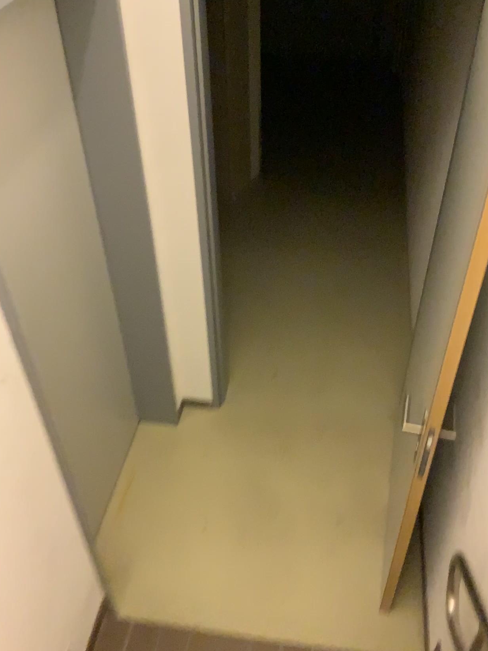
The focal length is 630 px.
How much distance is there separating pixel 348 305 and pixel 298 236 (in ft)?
2.68

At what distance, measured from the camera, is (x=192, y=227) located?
2.60 m

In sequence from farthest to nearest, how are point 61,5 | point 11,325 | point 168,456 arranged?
point 168,456 → point 61,5 → point 11,325

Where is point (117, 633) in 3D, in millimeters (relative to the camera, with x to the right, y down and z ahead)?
(-456, 1116, 2299)

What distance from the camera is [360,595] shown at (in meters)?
2.50

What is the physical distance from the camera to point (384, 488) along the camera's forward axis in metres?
2.84

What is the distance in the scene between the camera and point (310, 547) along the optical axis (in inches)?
105

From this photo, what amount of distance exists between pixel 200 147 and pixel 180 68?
353mm

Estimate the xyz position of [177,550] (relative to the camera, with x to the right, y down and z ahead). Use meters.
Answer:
(-0.28, 0.94, 2.65)

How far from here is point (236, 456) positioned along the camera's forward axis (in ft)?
9.98

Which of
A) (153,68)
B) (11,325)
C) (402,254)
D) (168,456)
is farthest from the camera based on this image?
(402,254)

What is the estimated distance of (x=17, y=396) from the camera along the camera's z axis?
5.09ft

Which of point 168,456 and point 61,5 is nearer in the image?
point 61,5

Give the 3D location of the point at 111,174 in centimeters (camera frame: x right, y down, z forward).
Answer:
(-47, -54, 230)

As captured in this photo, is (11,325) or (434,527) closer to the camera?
(11,325)

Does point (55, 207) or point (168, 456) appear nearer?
point (55, 207)

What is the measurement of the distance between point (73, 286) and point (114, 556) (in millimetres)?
1147

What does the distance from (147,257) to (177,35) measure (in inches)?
32.8

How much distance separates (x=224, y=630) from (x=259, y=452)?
34.1 inches

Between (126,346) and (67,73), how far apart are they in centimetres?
121

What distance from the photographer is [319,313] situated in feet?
12.5

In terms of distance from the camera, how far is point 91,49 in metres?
2.03

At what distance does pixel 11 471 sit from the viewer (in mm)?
1545
